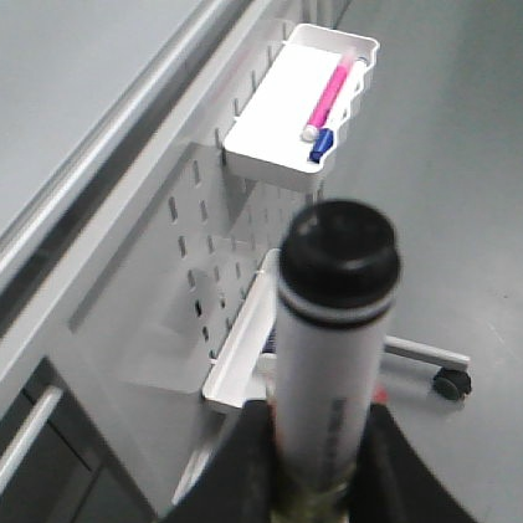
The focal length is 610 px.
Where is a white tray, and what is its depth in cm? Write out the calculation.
Pixel: (298, 104)
Endpoints: (259, 85), (347, 128)
Apparent size = √((347 - 259)² + (128 - 85)²) = 98 px
Real size ≈ 9.2 cm
Distance from the camera = focal length · real size / apparent size = 610 · 9.2 / 98 = 57.3 cm
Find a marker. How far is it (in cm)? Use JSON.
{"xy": [329, 349], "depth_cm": 7.5}
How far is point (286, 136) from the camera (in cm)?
53.6
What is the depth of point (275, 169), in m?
0.51
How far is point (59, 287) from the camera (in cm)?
31.8
